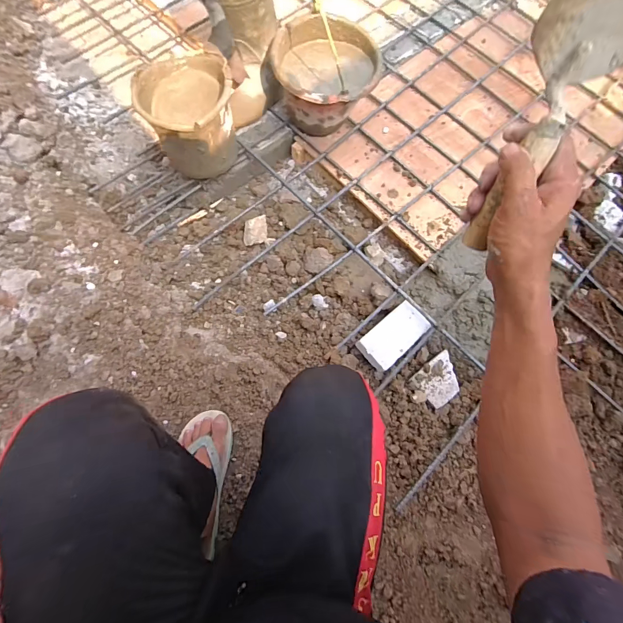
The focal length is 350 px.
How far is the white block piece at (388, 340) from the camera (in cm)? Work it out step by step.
Edges: (367, 361), (419, 311)
True span: about 18.4 cm
Apparent span = sqrt((419 - 367)^2 + (361 - 311)^2) = 72 px
Depth = focal length * true span / apparent span = 350 * 18.4 / 72 = 89.4 cm
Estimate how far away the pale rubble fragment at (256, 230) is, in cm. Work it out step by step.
Edges: (255, 216), (255, 245)
True span: about 8.1 cm
Apparent span = 245 - 216 = 29 px
Depth = focal length * true span / apparent span = 350 * 8.1 / 29 = 97.8 cm
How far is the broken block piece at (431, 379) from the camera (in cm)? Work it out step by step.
Edges: (414, 393), (452, 363)
True span: about 12.1 cm
Apparent span = sqrt((452 - 414)^2 + (393 - 363)^2) = 48 px
Depth = focal length * true span / apparent span = 350 * 12.1 / 48 = 88.2 cm
